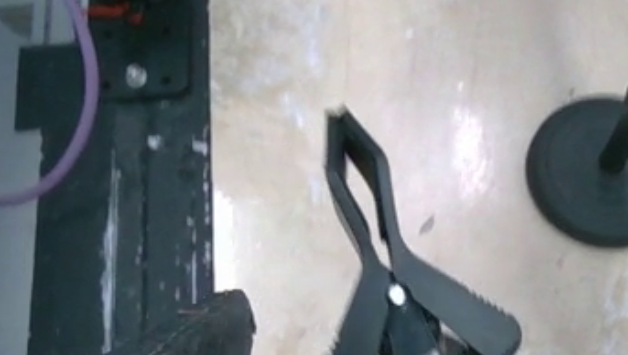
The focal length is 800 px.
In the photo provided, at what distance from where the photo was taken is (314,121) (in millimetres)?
565

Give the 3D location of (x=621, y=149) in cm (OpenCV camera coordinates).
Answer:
(19.2, -1.8, 47.5)

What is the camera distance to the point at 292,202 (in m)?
0.545

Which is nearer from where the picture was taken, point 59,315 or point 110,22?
point 59,315

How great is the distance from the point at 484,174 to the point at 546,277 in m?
0.083

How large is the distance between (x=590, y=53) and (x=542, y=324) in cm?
20.5

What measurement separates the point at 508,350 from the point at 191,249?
37.2cm

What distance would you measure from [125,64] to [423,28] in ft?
0.689

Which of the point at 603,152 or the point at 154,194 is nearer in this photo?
the point at 603,152

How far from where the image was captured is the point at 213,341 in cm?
13.4

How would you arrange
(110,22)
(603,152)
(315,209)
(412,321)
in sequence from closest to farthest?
(412,321), (603,152), (315,209), (110,22)

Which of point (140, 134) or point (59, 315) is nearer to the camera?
point (59, 315)

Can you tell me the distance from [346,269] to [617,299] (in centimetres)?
17.8

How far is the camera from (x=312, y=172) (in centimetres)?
55.0

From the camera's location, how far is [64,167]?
0.515 m

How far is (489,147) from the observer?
1.777 ft

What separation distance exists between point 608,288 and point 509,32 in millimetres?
202

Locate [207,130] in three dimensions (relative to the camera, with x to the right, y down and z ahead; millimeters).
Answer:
(-69, -31, 570)

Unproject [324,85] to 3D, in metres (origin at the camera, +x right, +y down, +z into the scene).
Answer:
(0.010, -0.065, 0.575)

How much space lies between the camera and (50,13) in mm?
611

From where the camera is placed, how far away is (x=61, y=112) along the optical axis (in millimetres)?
581

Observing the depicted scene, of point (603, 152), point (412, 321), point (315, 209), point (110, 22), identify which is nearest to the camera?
point (412, 321)

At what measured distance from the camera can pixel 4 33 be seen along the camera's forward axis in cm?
61.0
